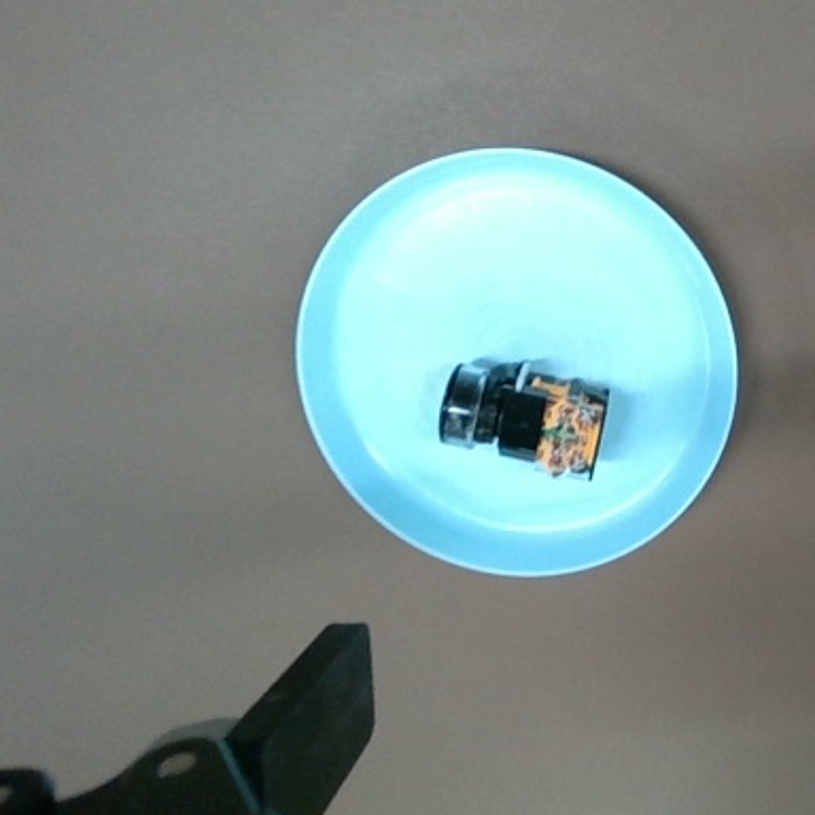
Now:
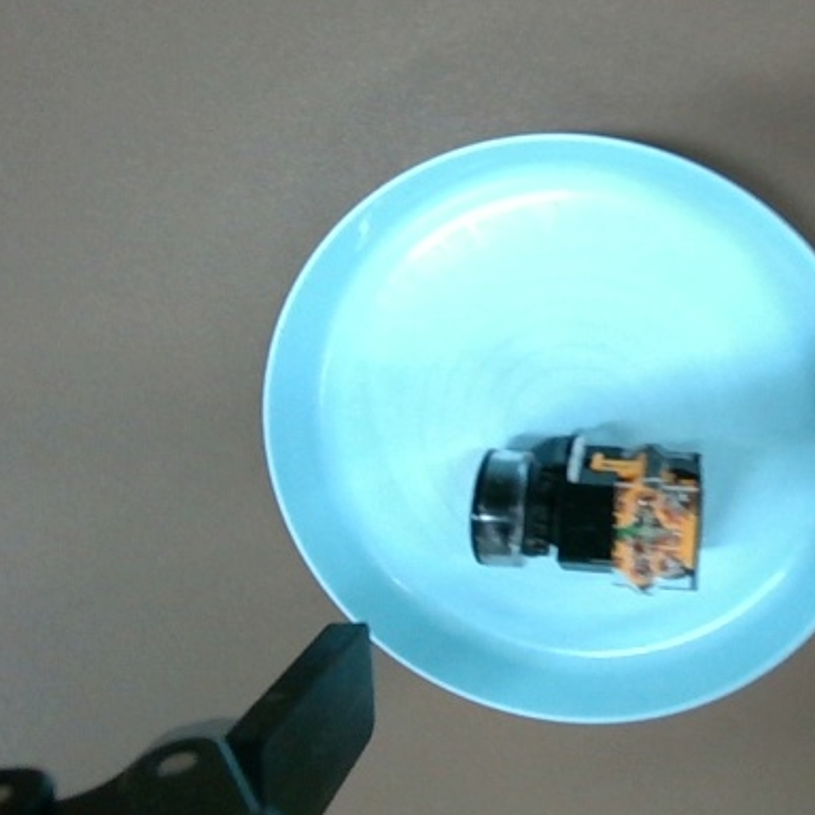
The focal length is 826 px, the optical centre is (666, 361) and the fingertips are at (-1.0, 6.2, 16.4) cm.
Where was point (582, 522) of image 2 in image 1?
[519, 421]
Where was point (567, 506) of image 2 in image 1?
[511, 408]
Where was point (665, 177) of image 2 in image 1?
[613, 192]
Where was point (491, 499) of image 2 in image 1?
[457, 397]
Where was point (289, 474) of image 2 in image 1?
[310, 364]
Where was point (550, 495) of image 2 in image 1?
[500, 399]
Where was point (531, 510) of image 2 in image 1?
[484, 408]
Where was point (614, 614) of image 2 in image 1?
[533, 500]
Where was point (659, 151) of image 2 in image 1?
[610, 174]
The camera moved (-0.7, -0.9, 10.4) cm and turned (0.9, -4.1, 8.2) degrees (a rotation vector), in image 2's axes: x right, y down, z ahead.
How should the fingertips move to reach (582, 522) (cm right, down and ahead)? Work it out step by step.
Match in image 1: (519, 421)
Lens distortion: small
Corrected for the turn = (519, 421) rotated by (-0.9, 4.1, -8.2) degrees = (590, 449)
Parallax in y = 449 - 522 = -73 px
Pixels from centre = 449 - 361 = 88 px
Depth = (focal length * move down - pixels from centre * move ahead) / parallax = (826 * (-0.9) - 88 * 10.4) / (-73) = (-743.4 - 915.2) / (-73) = -1658.6 / (-73) = 22.7 cm
Right of the camera = (x - centre x) * depth / focal length = (582 - 666) * 22.7 / 826 = -2.3 cm
Down from the camera = (y - centre y) * depth / focal length = (522 - 361) * 22.7 / 826 = 4.4 cm
Offset = (right, down, depth) - fingertips = (-2.3, 4.4, 22.7) - (-1.0, 6.2, 16.4) = (-1.3, -1.8, 6.3) cm
Between the fingers? no
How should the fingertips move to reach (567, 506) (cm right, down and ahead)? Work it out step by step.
Match in image 1: (511, 408)
Lens distortion: small
Corrected for the turn = (511, 408) rotated by (-0.9, 4.1, -8.2) degrees = (580, 438)
Parallax in y = 438 - 506 = -68 px
Pixels from centre = 438 - 361 = 77 px
Depth = (focal length * move down - pixels from centre * move ahead) / parallax = (826 * (-0.9) - 77 * 10.4) / (-68) = (-743.4 - 800.8) / (-68) = -1544.2 / (-68) = 22.7 cm
Right of the camera = (x - centre x) * depth / focal length = (567 - 666) * 22.7 / 826 = -2.7 cm
Down from the camera = (y - centre y) * depth / focal length = (506 - 361) * 22.7 / 826 = 4.0 cm
Offset = (right, down, depth) - fingertips = (-2.7, 4.0, 22.7) - (-1.0, 6.2, 16.4) = (-1.7, -2.2, 6.3) cm
Between the fingers? no
